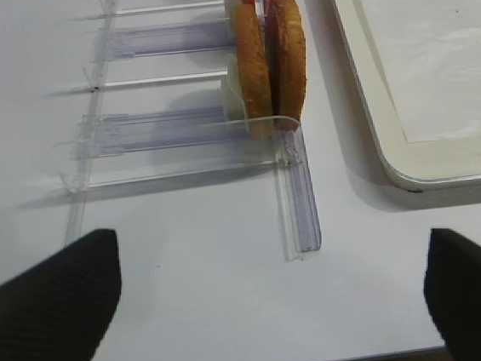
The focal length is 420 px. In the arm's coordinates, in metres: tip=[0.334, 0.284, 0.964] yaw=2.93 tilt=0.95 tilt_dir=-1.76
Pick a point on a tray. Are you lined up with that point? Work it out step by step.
Tray: pixel (442, 164)
Spot straight below the gripper: (281, 353)
Error right in the picture ≈ 0.128 m
Error up in the picture ≈ 0.134 m
Picture right, in the arm's axes = (cos(yaw), sin(yaw)) = (cos(2.93), sin(2.93)) = (-0.978, 0.210)
Picture up, in the arm's axes = (-sin(yaw), cos(yaw)) = (-0.210, -0.978)
Move = error right * picture right + error up * picture up = 0.128 * (-0.978, 0.210) + 0.134 * (-0.210, -0.978) = (-0.153, -0.104) m
Goal = tip + move = (0.334, 0.284) + (-0.153, -0.104) = (0.181, 0.180) m
Length of the move = sqrt((-0.153)^2 + (-0.104)^2) = 0.185 m
Lined up (within 0.02 m)? 0.185 >= 0.02, so no
